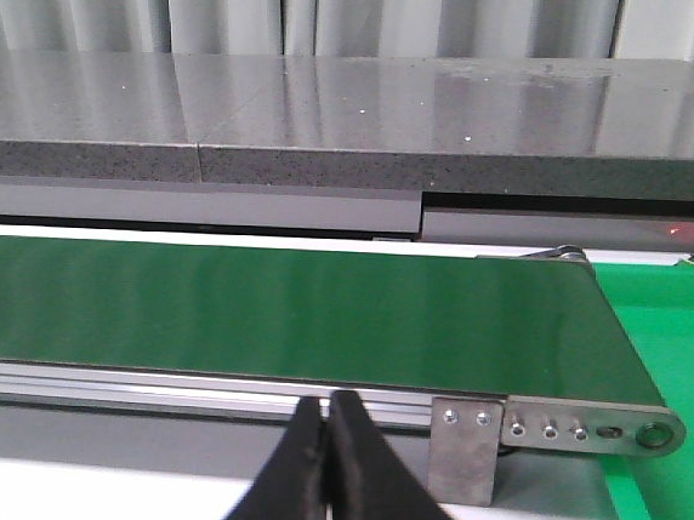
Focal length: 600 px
Left or right: where is the metal bracket at pixel x=465, y=423 relative to the jaws?
right

How far ahead of the fingertips, along the gripper's axis, is the metal bracket at pixel x=465, y=423? Roughly is fine.
approx. 15 cm

